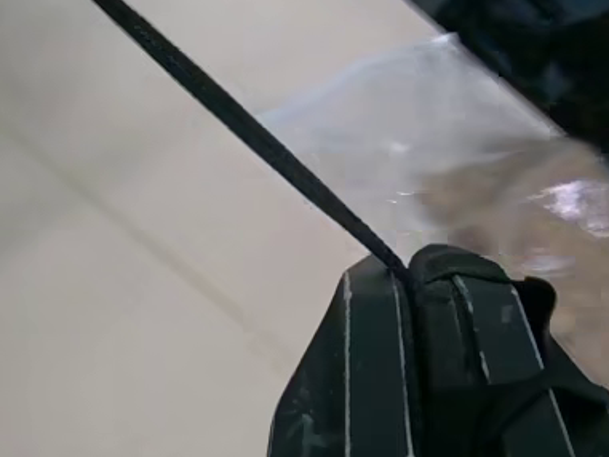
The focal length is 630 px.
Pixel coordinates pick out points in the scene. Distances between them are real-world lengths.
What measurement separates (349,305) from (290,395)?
0.014 meters

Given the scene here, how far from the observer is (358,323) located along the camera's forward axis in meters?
0.072

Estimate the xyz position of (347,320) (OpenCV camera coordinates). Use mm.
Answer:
(5, 11, 73)

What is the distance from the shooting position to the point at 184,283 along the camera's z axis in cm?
32.5

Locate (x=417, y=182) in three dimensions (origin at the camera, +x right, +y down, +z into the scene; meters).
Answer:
(0.082, -0.033, 0.448)

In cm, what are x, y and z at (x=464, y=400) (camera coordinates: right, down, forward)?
(1.6, 1.7, 6.3)

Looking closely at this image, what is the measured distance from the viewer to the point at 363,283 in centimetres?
8.1

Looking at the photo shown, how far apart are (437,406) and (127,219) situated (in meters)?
0.286

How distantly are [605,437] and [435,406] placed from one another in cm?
1.7

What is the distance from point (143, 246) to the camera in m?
0.324

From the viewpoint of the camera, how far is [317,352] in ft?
0.234

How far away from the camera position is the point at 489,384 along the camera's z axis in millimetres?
63

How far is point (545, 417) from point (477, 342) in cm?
1.1

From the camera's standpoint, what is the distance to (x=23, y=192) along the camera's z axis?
30.8cm

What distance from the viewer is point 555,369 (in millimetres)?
65

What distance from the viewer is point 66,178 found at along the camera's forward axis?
32.4 centimetres
